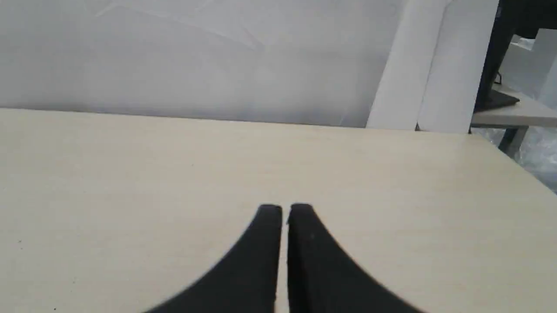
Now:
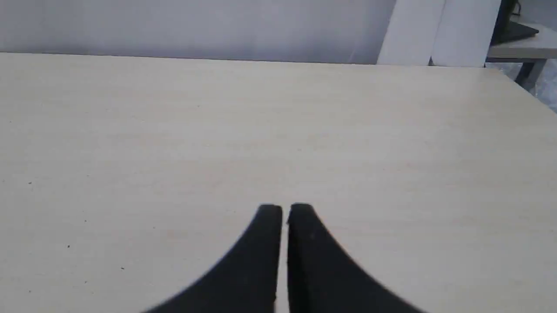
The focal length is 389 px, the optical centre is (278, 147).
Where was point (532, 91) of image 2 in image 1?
[517, 156]
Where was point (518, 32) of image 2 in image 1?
[499, 100]
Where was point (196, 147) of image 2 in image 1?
[188, 207]
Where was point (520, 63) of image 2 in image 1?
[504, 129]
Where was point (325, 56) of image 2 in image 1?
[317, 118]
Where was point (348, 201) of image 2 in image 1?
hidden
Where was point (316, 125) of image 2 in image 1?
[308, 187]
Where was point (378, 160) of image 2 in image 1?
[369, 224]
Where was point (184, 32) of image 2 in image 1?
[182, 93]
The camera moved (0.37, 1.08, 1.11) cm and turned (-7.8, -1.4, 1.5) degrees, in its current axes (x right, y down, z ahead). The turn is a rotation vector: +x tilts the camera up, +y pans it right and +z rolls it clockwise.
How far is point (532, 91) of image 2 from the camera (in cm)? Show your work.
Same point in image 1: (517, 156)
Lens distortion: small
Without the rotation = (517, 156) rotated by (7.8, 1.4, -1.5) degrees = (532, 96)
Shift in y = 96 - 91 = 5 px, too small to triangulate
Depth ≈ 102.8 cm
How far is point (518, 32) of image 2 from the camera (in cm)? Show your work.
Same point in image 1: (499, 100)
Lens distortion: small
Without the rotation = (499, 100) rotated by (7.8, 1.4, -1.5) degrees = (516, 38)
Shift in y = 38 - 32 = 6 px, too small to triangulate
Depth ≈ 103.9 cm
